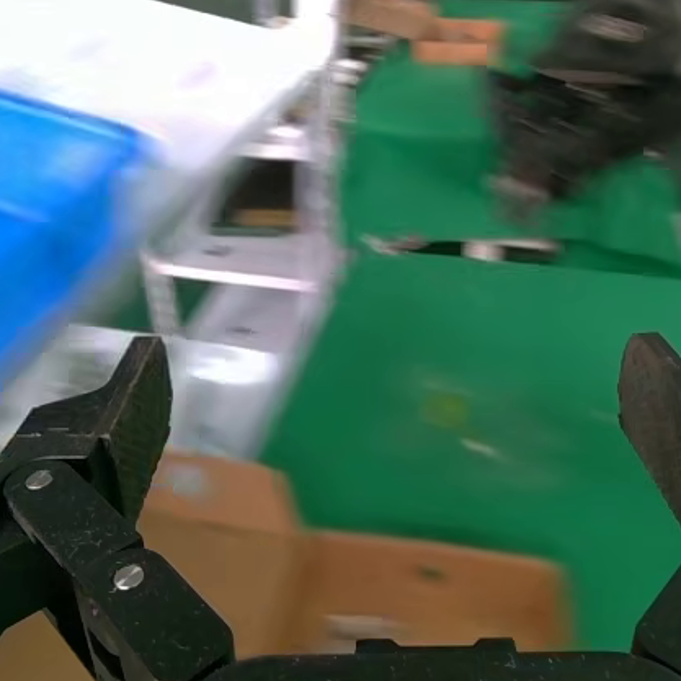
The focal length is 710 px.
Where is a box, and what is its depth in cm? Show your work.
Location: (417, 593)
Opposite edges: (301, 592), (564, 592)
Span in pixels = 564 - 301 = 263 px
Actual span ≈ 18.2 cm
Depth = focal length * actual span / span in pixels = 710 * 18.2 / 263 = 49.1 cm
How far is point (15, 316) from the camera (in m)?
0.296
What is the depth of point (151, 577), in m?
0.087
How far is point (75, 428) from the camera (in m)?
0.122
